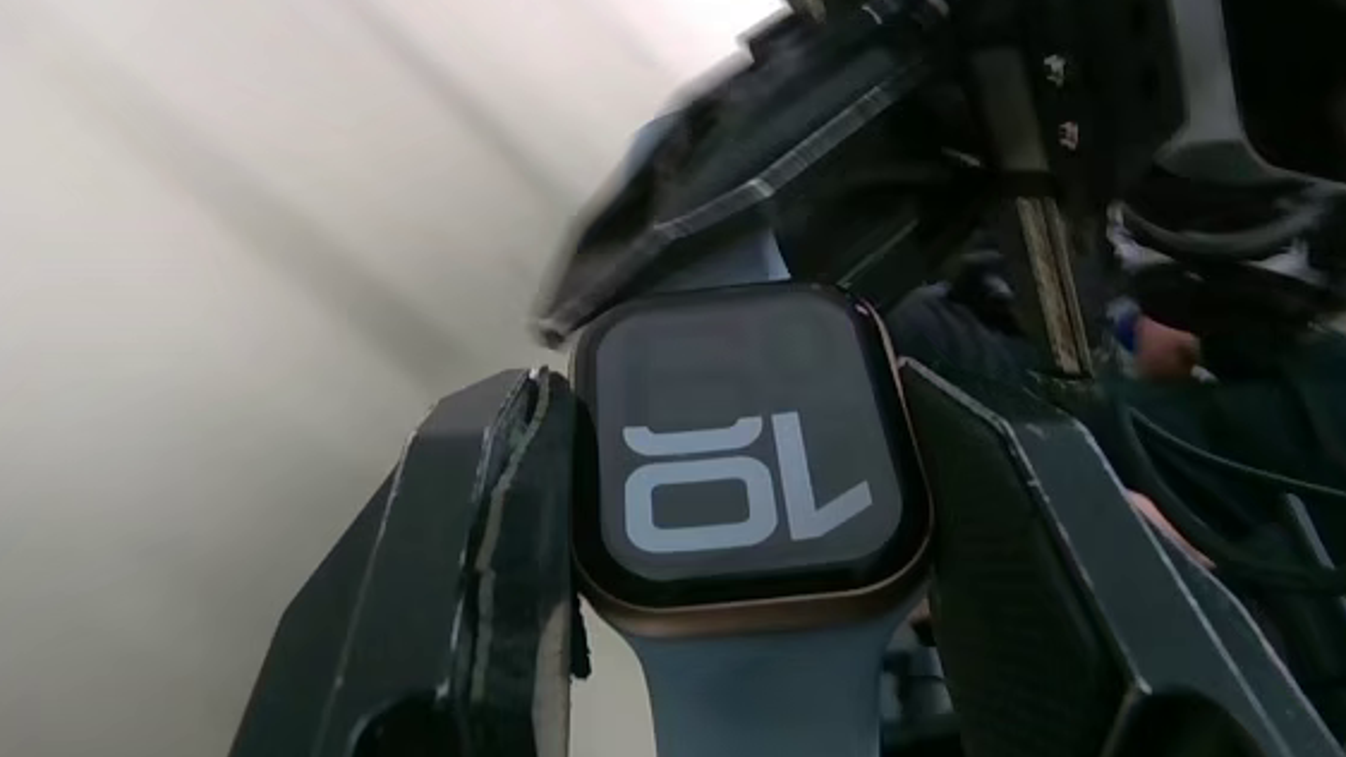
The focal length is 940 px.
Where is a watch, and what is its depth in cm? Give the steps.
Location: (753, 499)
Edges: (585, 594), (918, 594)
Span in the image = 918 - 585 = 333 px
Physical span ≈ 2.9 cm
Depth = focal length × physical span / span in the image = 940 × 2.9 / 333 = 8.2 cm
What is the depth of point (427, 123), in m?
0.235
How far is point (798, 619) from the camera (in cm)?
8.2
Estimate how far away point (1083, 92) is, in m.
0.123
